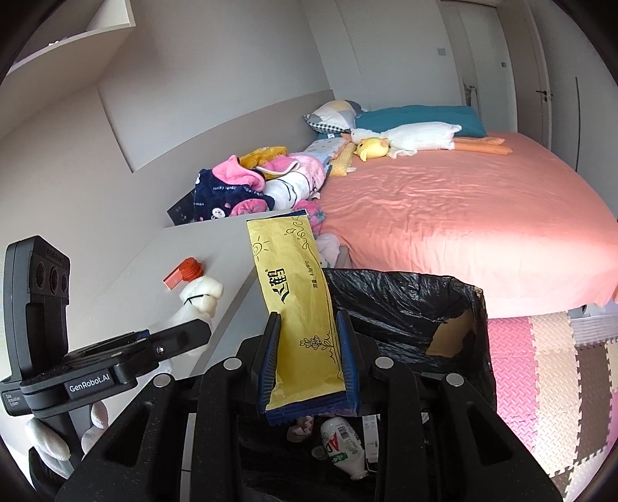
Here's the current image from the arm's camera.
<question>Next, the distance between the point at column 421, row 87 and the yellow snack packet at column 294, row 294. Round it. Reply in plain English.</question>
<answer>approx 117 inches</answer>
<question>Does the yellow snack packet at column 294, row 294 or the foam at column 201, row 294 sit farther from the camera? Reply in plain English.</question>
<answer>The more distant is the foam.</answer>
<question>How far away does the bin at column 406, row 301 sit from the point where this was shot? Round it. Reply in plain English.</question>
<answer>Close to 15 inches.</answer>
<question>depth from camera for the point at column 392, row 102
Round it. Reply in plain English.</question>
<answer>Estimated at 86 inches.</answer>
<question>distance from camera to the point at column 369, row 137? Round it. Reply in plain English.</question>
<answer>It's 55 inches away.</answer>
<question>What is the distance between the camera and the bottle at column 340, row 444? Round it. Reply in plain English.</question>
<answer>The bottle at column 340, row 444 sits about 13 inches away.</answer>
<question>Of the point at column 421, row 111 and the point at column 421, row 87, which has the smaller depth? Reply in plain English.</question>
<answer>The point at column 421, row 111 is nearer the lens.</answer>
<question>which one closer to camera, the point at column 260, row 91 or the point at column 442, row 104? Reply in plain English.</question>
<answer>I'd say the point at column 260, row 91.</answer>
